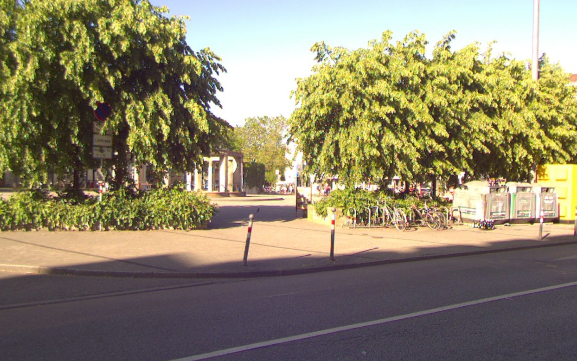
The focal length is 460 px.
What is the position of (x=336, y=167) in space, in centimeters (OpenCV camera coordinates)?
(174, -47, 1687)

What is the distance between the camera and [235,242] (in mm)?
11285

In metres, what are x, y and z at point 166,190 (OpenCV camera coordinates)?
(-3.87, 0.32, 14.35)

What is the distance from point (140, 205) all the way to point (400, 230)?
8.02m

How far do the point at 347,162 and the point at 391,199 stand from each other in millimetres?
3347

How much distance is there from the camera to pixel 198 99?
1554 cm

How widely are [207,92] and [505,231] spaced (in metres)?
10.6

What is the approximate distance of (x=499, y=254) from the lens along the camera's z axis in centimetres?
1089

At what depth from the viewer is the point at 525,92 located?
20094 millimetres

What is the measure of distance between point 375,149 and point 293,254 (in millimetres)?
6408

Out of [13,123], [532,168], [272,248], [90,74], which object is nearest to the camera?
[272,248]

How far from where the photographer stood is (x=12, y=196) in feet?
42.0

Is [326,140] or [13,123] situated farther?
[326,140]

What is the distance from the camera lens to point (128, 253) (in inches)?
368

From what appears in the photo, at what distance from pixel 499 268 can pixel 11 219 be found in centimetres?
1229

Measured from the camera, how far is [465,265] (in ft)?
29.5

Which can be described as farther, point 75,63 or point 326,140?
point 326,140

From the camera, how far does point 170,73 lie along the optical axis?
1407 cm

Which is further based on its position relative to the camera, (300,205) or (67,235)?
(300,205)

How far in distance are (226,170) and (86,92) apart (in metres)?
28.6

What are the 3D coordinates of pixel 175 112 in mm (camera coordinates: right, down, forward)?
(-3532, -2034, 14058)

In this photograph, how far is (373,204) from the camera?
16312 mm

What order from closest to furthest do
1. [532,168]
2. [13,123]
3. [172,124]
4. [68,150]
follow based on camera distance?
[13,123]
[172,124]
[68,150]
[532,168]
